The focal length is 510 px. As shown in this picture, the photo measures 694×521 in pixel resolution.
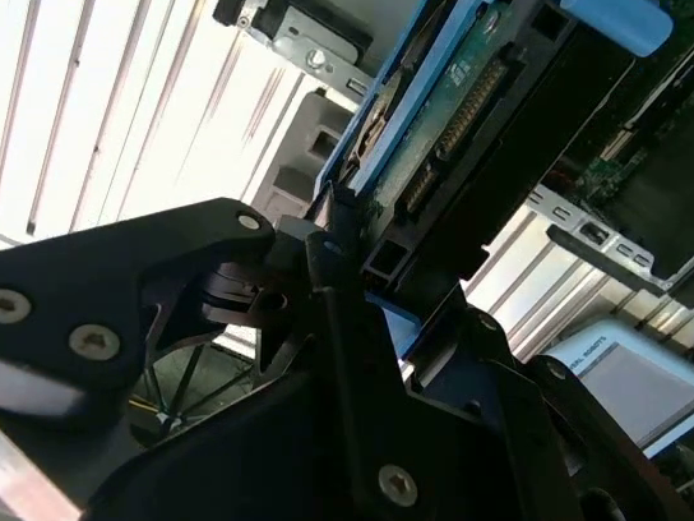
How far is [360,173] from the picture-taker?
162 mm

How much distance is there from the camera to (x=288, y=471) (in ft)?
0.218

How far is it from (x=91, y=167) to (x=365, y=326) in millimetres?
489

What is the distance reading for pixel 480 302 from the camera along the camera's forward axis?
0.561m

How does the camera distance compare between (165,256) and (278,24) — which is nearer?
(165,256)

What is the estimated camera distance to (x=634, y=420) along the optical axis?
613 millimetres

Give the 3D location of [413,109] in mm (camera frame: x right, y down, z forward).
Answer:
(18, -41, 138)

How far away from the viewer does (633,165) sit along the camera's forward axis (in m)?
0.457

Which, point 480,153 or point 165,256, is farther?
point 480,153

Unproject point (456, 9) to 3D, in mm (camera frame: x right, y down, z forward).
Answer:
(29, -66, 134)

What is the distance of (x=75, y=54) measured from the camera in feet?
1.450

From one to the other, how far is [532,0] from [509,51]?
0.010 metres

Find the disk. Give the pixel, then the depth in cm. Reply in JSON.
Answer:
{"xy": [456, 105], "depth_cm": 11.3}

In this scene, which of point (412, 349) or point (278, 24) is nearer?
point (412, 349)

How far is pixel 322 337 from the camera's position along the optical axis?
89 mm

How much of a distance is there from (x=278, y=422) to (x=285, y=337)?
0.134 ft

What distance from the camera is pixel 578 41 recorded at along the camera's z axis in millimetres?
99

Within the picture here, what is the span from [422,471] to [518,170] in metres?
0.071
